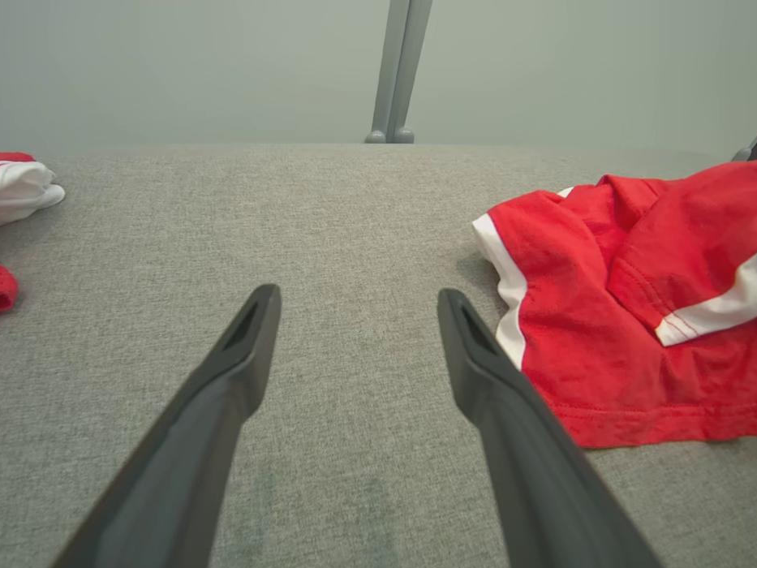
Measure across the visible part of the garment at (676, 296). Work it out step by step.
Physical span ≈ 14.3 cm
Edge pixels: (668, 181), (687, 439)
Span in pixels = √((687 - 668)² + (439 - 181)²) = 259 px
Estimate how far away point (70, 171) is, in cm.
30.1
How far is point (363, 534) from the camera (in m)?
0.151
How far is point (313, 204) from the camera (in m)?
0.292
